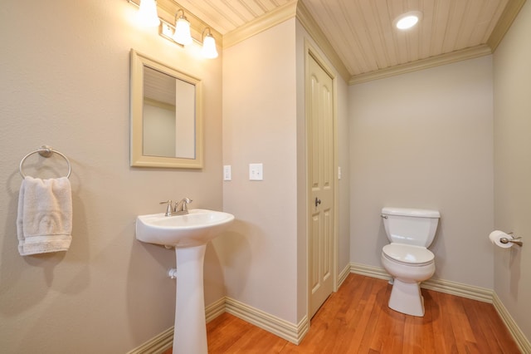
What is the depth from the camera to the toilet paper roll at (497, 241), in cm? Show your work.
Edge pixels: (489, 233), (512, 245)
Actual span parallel to the image plane: about 17.3 cm
Span in the image = sqrt((512 - 489)^2 + (245 - 233)^2) = 26 px
Focal length: about 220 px
Distance = focal length * actual span / span in the image = 220 * 17.3 / 26 = 146.4 cm
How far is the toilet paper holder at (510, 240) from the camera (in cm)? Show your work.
Edge pixels: (499, 239), (523, 242)
Actual span parallel to the image plane: about 14.9 cm
Span in the image = sqrt((523 - 499)^2 + (242 - 239)^2) = 24 px
Distance = focal length * actual span / span in the image = 220 * 14.9 / 24 = 136.6 cm
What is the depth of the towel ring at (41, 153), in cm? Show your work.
Edge pixels: (18, 166), (71, 165)
Actual span parallel to the image plane: about 23.1 cm
Span in the image = sqrt((71 - 18)^2 + (166 - 165)^2) = 53 px
Distance = focal length * actual span / span in the image = 220 * 23.1 / 53 = 95.9 cm
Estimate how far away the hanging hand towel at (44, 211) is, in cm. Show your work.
Edge pixels: (44, 179), (44, 253)
Actual span parallel to the image plane: about 30.9 cm
Span in the image = 253 - 179 = 74 px
Distance = focal length * actual span / span in the image = 220 * 30.9 / 74 = 91.9 cm
